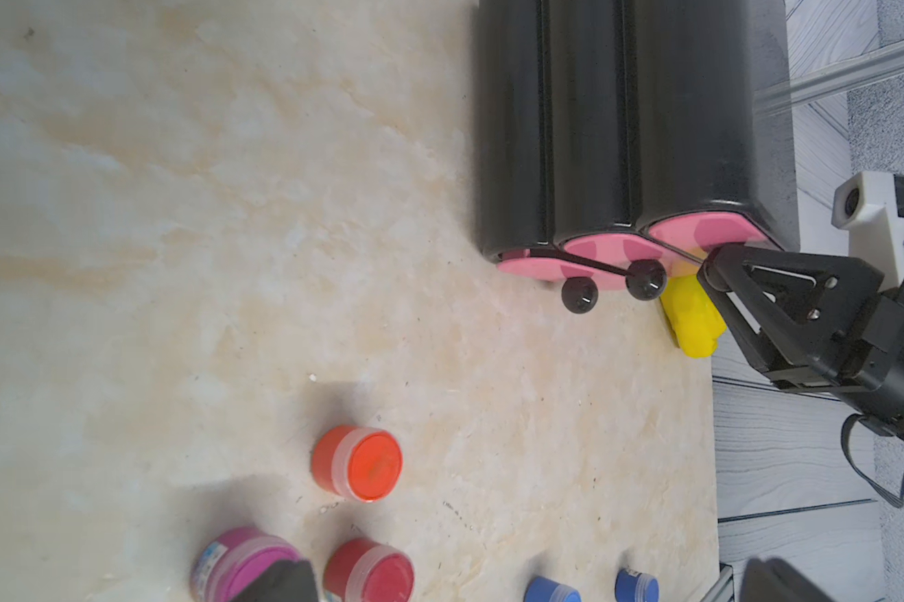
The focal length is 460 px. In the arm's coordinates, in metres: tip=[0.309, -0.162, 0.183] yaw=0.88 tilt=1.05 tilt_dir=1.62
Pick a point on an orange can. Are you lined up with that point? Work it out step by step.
Orange can: pixel (355, 455)
Spot straight below the gripper: (207, 475)
Error right in the picture ≈ 0.049 m
Error up in the picture ≈ 0.005 m
Picture right, in the arm's axes = (cos(yaw), sin(yaw)) = (cos(0.88), sin(0.88)) = (0.637, 0.771)
Picture up, in the arm's axes = (-sin(yaw), cos(yaw)) = (-0.771, 0.637)
Move = error right * picture right + error up * picture up = 0.049 * (0.637, 0.771) + 0.005 * (-0.771, 0.637) = (0.027, 0.041) m
New position = tip + move = (0.309, -0.162) + (0.027, 0.041) = (0.336, -0.121) m
Distance to move = sqrt(0.027^2 + 0.041^2) = 0.049 m
Lined up (within 0.02 m)? 0.049 >= 0.02, so no
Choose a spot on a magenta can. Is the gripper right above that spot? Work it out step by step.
Magenta can: pixel (245, 550)
Spot straight below the gripper: (207, 475)
Error right in the picture ≈ 0.008 m
Error up in the picture ≈ -0.026 m
Picture right, in the arm's axes = (cos(yaw), sin(yaw)) = (cos(0.88), sin(0.88)) = (0.637, 0.771)
Picture up, in the arm's axes = (-sin(yaw), cos(yaw)) = (-0.771, 0.637)
Move = error right * picture right + error up * picture up = 0.008 * (0.637, 0.771) + (-0.026) * (-0.771, 0.637) = (0.025, -0.010) m
New position = tip + move = (0.309, -0.162) + (0.025, -0.010) = (0.334, -0.172) m
Distance to move = sqrt(0.025^2 + (-0.010)^2) = 0.027 m
Lined up (within 0.02 m)? 0.027 >= 0.02, so no
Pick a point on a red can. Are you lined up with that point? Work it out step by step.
Red can: pixel (369, 579)
Spot straight below the gripper: (207, 475)
Error right in the picture ≈ 0.061 m
Error up in the picture ≈ -0.049 m
Picture right, in the arm's axes = (cos(yaw), sin(yaw)) = (cos(0.88), sin(0.88)) = (0.637, 0.771)
Picture up, in the arm's axes = (-sin(yaw), cos(yaw)) = (-0.771, 0.637)
Move = error right * picture right + error up * picture up = 0.061 * (0.637, 0.771) + (-0.049) * (-0.771, 0.637) = (0.077, 0.016) m
New position = tip + move = (0.309, -0.162) + (0.077, 0.016) = (0.386, -0.146) m
Distance to move = sqrt(0.077^2 + 0.016^2) = 0.079 m
Lined up (within 0.02 m)? 0.079 >= 0.02, so no
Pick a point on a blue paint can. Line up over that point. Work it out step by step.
Blue paint can: pixel (551, 601)
Spot straight below the gripper: (207, 475)
Error right in the picture ≈ 0.227 m
Error up in the picture ≈ -0.113 m
Picture right, in the arm's axes = (cos(yaw), sin(yaw)) = (cos(0.88), sin(0.88)) = (0.637, 0.771)
Picture up, in the arm's axes = (-sin(yaw), cos(yaw)) = (-0.771, 0.637)
Move = error right * picture right + error up * picture up = 0.227 * (0.637, 0.771) + (-0.113) * (-0.771, 0.637) = (0.232, 0.103) m
New position = tip + move = (0.309, -0.162) + (0.232, 0.103) = (0.541, -0.059) m
Distance to move = sqrt(0.232^2 + 0.103^2) = 0.254 m
Lined up before moving (within 0.02 m)? 0.254 >= 0.02, so no
